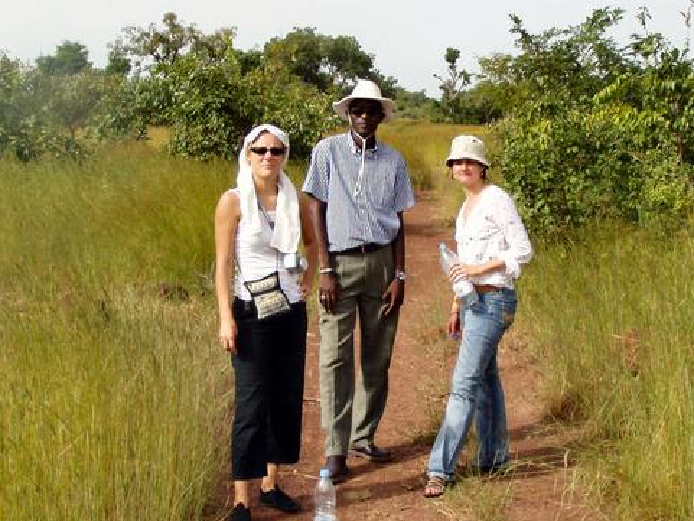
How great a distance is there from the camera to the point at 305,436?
6040 mm

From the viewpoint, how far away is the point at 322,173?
509cm

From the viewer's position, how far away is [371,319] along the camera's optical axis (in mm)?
5237

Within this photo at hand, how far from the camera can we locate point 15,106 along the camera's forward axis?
14029 millimetres

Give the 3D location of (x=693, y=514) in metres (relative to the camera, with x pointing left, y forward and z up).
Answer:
(-1.34, 3.69, -0.98)

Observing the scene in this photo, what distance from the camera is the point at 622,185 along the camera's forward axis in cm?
857

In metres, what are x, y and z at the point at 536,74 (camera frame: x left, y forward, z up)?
(-2.06, 10.54, 2.03)

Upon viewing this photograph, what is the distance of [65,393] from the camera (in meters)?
3.74

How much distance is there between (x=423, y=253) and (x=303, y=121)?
319 centimetres

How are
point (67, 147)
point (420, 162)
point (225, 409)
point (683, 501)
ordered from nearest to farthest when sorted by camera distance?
point (683, 501), point (225, 409), point (67, 147), point (420, 162)

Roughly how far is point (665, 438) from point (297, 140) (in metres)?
11.5

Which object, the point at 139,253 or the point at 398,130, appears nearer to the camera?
the point at 139,253

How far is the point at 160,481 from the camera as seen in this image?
12.8 feet

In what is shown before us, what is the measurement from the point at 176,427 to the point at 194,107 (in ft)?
32.1

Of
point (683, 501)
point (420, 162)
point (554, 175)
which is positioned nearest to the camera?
point (683, 501)

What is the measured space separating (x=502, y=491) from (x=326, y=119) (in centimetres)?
1119

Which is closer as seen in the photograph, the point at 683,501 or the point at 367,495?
the point at 683,501

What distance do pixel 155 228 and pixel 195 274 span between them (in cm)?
70

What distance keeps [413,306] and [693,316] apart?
523 cm

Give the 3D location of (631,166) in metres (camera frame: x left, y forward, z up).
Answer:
(-2.56, 8.68, 0.85)

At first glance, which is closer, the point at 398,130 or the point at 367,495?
the point at 367,495

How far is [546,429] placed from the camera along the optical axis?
225 inches

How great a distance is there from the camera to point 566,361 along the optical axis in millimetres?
5995
